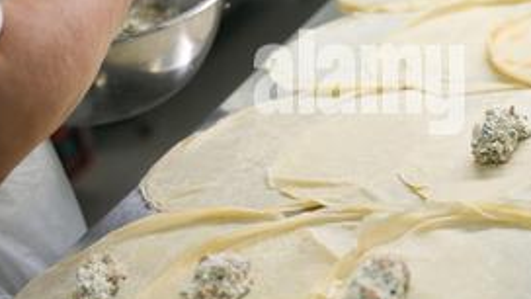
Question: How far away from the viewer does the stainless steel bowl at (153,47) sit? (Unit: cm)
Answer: About 168.3 centimeters

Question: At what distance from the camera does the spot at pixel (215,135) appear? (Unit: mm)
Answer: About 1686 millimeters

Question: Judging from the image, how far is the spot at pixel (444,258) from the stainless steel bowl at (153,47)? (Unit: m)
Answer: About 0.481 meters

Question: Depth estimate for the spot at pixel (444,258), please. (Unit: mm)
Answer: About 1394 millimeters

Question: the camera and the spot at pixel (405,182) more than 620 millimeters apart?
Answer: Yes

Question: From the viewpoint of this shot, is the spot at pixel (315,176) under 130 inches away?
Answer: Yes

